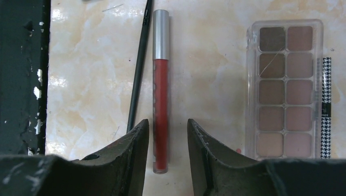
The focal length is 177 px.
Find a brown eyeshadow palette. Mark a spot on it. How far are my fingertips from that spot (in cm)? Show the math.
Where the fingertips would meet: at (168, 123), depth ≈ 14.9 cm
Brown eyeshadow palette: at (285, 87), depth ≈ 14.2 cm
Forward = object depth − fingertip depth = 14.2 − 14.9 = -0.7 cm
Right of the fingertips ≈ 9.6 cm
Down from the fingertips ≈ -3.0 cm
Distance = √(forward² + right² + down²) = √((-0.7)² + 9.6² + (-3.0)²) = 10.1 cm
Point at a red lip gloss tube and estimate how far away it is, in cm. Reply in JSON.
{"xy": [160, 102], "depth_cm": 14.5}
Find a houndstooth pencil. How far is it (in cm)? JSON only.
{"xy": [326, 106], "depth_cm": 14.0}
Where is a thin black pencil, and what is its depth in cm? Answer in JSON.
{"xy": [138, 69], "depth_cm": 15.2}
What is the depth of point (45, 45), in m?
0.162
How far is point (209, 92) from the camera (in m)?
0.149
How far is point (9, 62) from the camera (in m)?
0.164
